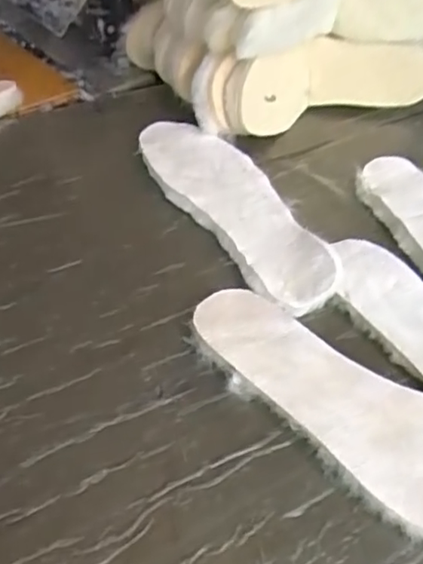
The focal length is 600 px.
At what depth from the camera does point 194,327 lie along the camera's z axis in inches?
17.24

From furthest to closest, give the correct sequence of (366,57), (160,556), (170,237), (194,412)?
(366,57) → (170,237) → (194,412) → (160,556)

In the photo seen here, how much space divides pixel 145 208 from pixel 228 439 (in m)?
0.251

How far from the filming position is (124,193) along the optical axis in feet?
1.868

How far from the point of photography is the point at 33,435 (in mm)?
381

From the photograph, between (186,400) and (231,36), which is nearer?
(186,400)

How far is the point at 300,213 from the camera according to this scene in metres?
0.557

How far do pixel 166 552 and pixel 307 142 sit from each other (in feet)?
1.513

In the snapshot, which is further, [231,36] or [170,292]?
[231,36]

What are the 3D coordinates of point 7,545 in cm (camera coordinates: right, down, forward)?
(-11.5, 14.8, 32.9)

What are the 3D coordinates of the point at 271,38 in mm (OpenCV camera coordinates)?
(57, -230, 572)

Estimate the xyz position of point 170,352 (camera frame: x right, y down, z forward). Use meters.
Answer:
(-0.031, 0.052, 0.437)

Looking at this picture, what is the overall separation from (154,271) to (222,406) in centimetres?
14.1

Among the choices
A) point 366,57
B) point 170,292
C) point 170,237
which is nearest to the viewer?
point 170,292

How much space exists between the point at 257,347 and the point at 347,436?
90 millimetres

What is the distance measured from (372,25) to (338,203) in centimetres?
21.7

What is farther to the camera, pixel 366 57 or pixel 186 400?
pixel 366 57

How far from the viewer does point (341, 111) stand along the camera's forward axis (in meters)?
0.691

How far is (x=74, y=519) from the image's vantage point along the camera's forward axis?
34.3 cm

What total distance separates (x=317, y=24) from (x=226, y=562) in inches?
20.26

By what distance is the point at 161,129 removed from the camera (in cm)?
62.2

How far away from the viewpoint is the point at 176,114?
635mm

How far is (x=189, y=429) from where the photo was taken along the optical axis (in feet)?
1.289
